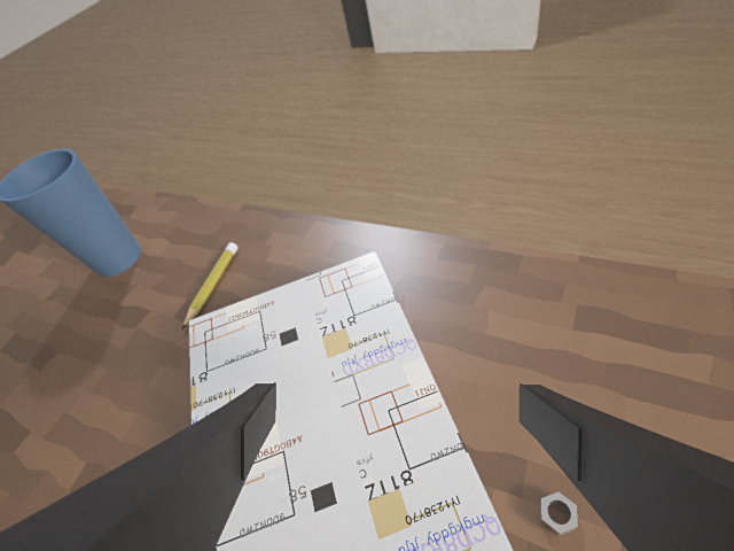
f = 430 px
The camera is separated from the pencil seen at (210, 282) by 36.2 cm.
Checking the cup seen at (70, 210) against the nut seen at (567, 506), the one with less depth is the nut.
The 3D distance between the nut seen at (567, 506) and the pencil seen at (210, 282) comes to 29.6 cm.
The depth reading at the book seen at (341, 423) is 23.7 cm.
